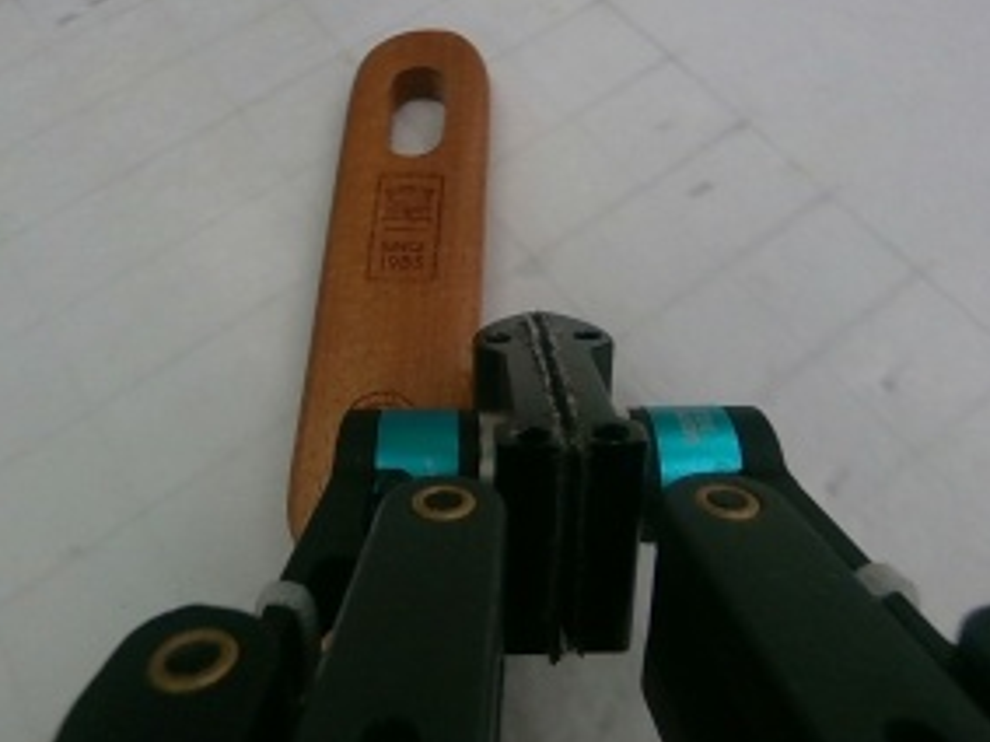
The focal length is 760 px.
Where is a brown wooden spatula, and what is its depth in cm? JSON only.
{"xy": [404, 243], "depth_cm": 11.9}
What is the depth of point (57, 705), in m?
0.10
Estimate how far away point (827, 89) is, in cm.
13.6
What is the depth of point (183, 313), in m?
0.12
